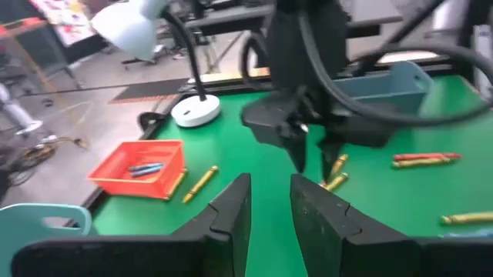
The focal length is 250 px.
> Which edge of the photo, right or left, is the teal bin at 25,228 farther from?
right
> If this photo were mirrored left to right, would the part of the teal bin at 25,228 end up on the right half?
yes
